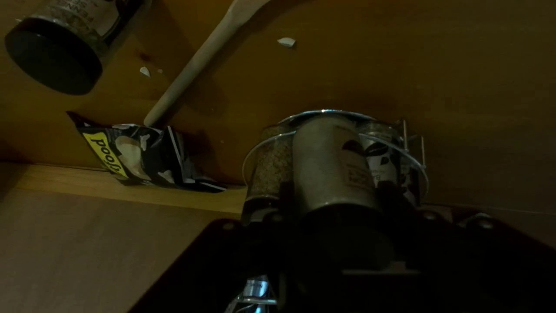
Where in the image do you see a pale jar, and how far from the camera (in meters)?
(328, 162), 0.163 meters

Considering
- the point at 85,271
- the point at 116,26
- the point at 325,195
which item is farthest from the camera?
the point at 85,271

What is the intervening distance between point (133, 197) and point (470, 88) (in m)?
0.429

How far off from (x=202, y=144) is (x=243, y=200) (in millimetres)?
99

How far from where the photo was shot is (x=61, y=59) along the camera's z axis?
0.573 feet

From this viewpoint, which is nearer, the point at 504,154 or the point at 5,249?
the point at 504,154

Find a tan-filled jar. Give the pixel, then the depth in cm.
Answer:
(273, 169), 25.7 cm

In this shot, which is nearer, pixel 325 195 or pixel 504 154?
pixel 325 195

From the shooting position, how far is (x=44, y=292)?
393 millimetres

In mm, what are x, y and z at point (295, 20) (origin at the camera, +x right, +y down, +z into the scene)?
(11, -97, 222)

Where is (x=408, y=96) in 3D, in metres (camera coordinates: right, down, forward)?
(0.104, -0.051, 0.257)

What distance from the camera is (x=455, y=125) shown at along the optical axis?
0.898 feet

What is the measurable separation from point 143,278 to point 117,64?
0.252 meters

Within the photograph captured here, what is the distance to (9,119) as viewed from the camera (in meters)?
0.416

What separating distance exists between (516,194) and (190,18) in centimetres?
36.3

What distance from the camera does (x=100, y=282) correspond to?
39.2 centimetres

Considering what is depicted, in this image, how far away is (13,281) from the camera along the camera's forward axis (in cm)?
40.8

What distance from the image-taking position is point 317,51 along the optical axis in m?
0.239

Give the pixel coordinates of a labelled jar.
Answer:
(378, 152)

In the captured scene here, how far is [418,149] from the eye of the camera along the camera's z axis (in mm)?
268
